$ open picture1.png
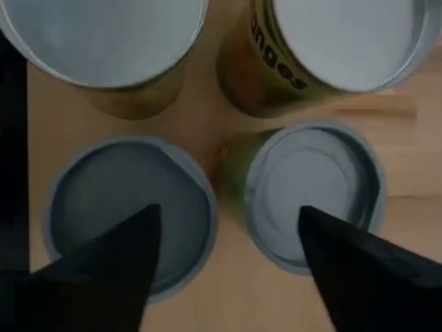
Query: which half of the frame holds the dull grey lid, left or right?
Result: right
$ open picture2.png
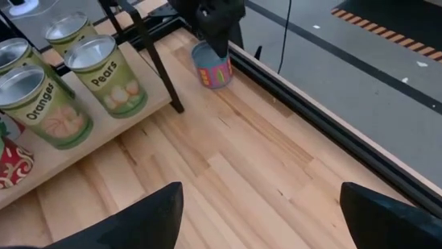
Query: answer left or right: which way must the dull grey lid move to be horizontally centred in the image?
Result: right
